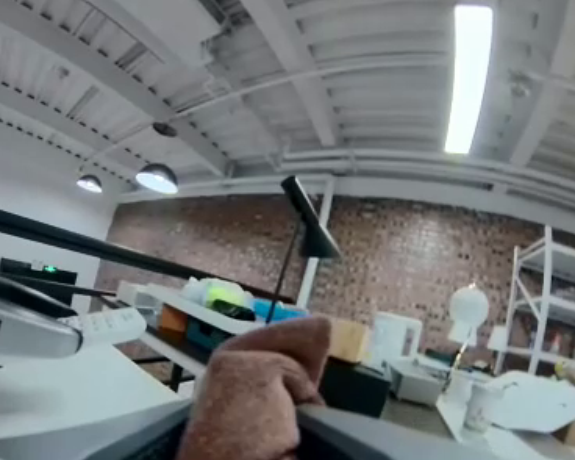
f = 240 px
Would point (350, 149) be more than 2 metres from the camera in this shot? Write 1 for yes and 0 for no.
1
Between point (75, 221) and point (27, 233), what's the distance?
About 5.3 metres
Who's farther from the camera here, point (27, 233) or point (83, 215)?
Point (83, 215)
Could you check which is nearer to the camera, point (75, 221) or point (258, 230)?
Point (258, 230)
How far away from the viewer does point (208, 190) sit?
About 4.0 metres
